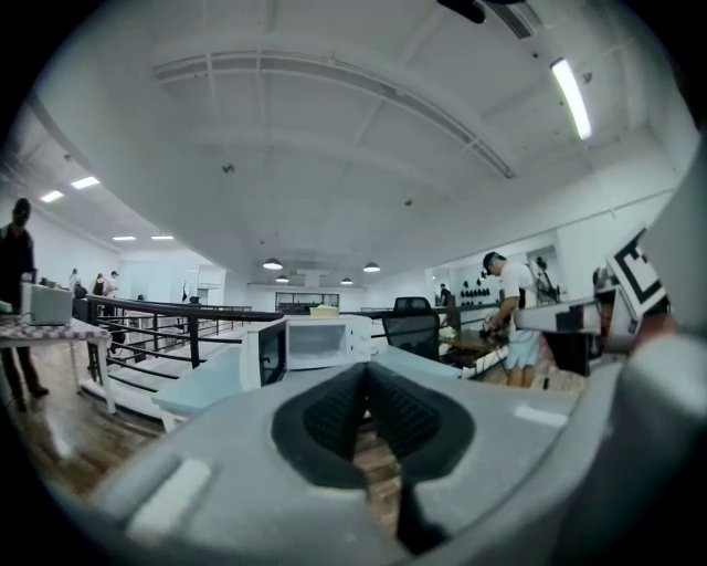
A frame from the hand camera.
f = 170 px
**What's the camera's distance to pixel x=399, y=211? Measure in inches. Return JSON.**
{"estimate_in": 180.6}

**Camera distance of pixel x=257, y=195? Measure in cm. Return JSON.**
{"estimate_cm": 339.1}

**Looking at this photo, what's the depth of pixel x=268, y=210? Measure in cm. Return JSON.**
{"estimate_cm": 395.8}

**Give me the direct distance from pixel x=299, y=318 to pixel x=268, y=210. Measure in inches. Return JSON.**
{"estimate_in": 166.7}

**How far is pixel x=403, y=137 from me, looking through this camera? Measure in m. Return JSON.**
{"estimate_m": 2.442}

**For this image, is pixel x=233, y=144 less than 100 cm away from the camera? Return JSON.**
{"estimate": false}

